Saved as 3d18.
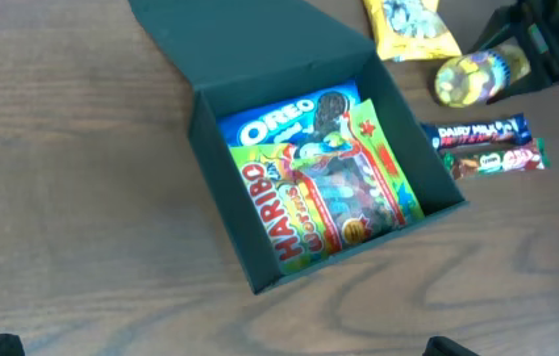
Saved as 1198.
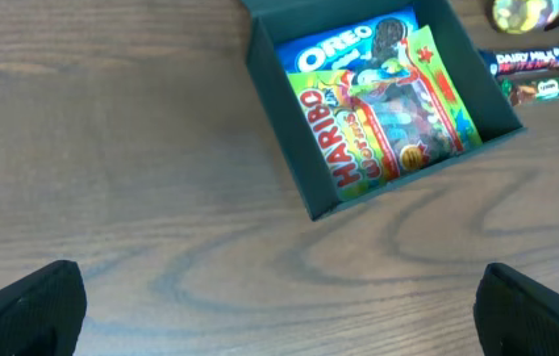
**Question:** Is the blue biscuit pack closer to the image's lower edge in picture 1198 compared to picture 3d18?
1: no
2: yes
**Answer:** 1

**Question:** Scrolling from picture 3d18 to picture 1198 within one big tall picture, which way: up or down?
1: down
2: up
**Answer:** 1

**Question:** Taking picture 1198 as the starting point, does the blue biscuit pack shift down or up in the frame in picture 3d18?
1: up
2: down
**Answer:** 2

